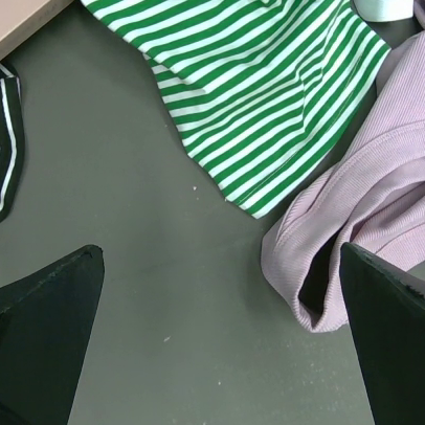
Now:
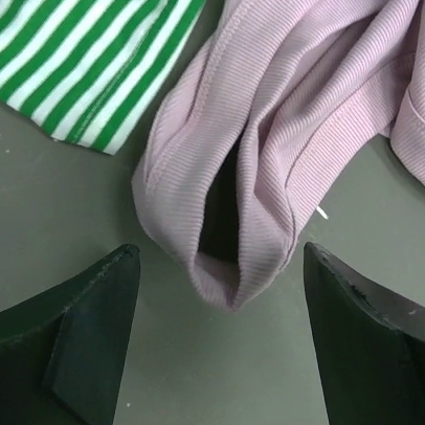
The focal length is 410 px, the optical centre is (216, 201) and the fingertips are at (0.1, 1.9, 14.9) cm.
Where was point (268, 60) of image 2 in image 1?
[368, 188]
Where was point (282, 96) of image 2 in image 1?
[372, 213]
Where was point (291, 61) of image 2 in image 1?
[383, 192]
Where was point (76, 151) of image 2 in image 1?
[236, 210]
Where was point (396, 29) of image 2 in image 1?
out of view
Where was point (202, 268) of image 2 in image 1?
[301, 301]
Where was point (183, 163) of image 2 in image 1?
[302, 235]
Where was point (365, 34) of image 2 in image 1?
out of view
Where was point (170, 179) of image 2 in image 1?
[293, 241]
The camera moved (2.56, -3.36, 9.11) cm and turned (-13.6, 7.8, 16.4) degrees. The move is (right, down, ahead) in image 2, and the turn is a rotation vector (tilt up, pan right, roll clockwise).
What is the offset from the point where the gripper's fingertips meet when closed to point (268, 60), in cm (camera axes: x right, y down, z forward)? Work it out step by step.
In image 1: (368, 188)
Lens distortion: small
Corrected for the turn = (368, 188) rotated by (13.6, -7.8, -16.4) degrees = (290, 56)
Parallax in x = 290 − 268 = 22 px
Pixels from centre = 290 − 216 = 74 px
Depth = (focal length × move right − pixels from centre × move ahead) / parallax = (410 × 2.56 − 74 × 9.11) / 22 = (1049.6 − 674.14) / 22 = 375.46 / 22 = 17.1 cm
Right of the camera = (x − centre x) × depth / focal length = (268 − 216) × 17.1 / 410 = 2.2 cm
Down from the camera = (y − centre y) × depth / focal length = (60 − 201) × 17.1 / 410 = -5.9 cm
From the fingertips = (right, down, depth) − fingertips = (2.2, -5.9, 17.1) − (0.1, 1.9, 14.9) = (2.1, -7.8, 2.2) cm
Between the fingers? no
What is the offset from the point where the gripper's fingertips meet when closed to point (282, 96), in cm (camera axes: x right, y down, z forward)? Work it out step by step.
In image 1: (372, 213)
Lens distortion: small
Corrected for the turn = (372, 213) rotated by (13.6, -7.8, -16.4) degrees = (299, 80)
Parallax in x = 299 − 282 = 17 px
Pixels from centre = 299 − 216 = 83 px
Depth = (focal length × move right − pixels from centre × move ahead) / parallax = (410 × 2.56 − 83 × 9.11) / 17 = (1049.6 − 756.13) / 17 = 293.47 / 17 = 17.3 cm
Right of the camera = (x − centre x) × depth / focal length = (282 − 216) × 17.3 / 410 = 2.8 cm
Down from the camera = (y − centre y) × depth / focal length = (96 − 201) × 17.3 / 410 = -4.4 cm
From the fingertips = (right, down, depth) − fingertips = (2.8, -4.4, 17.3) − (0.1, 1.9, 14.9) = (2.7, -6.3, 2.4) cm
Between the fingers? no
